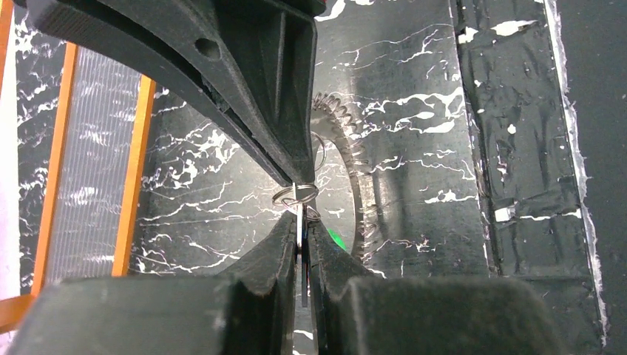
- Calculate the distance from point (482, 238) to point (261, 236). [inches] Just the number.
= 9
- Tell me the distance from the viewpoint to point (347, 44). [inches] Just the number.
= 13
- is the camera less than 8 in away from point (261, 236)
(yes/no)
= no
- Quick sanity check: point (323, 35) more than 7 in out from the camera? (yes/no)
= yes
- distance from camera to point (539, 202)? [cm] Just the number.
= 26
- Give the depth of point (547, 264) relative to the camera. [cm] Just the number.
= 26
